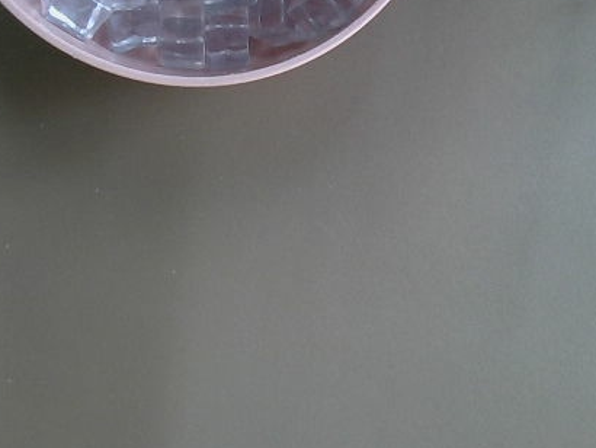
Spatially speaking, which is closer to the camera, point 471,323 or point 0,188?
point 0,188

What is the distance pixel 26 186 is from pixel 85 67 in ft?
0.22

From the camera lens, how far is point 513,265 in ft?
1.18

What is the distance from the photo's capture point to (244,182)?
0.34m

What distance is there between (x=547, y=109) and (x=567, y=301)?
10.1 cm

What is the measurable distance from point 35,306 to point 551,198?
0.894ft

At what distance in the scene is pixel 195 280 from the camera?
34.5 centimetres

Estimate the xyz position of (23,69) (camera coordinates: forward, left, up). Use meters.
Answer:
(0.333, 0.140, 0.079)

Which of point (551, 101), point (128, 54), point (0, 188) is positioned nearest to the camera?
point (128, 54)

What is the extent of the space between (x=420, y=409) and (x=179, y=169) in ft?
0.58

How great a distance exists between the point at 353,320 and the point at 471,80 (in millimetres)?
139

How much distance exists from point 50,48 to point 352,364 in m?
0.23

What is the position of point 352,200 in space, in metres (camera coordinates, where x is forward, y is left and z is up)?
(0.350, -0.028, 0.013)

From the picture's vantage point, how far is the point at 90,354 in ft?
1.12

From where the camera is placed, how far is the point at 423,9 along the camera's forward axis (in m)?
0.35

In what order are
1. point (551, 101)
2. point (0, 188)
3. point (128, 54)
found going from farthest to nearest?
point (551, 101), point (0, 188), point (128, 54)

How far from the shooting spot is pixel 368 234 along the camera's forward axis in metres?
0.35

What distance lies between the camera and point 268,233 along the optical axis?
0.35 m

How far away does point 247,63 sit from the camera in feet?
0.97

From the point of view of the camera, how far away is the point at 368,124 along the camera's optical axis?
0.35 metres

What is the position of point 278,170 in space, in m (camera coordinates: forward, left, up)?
(0.346, 0.010, 0.027)

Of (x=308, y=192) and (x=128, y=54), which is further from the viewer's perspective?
(x=308, y=192)
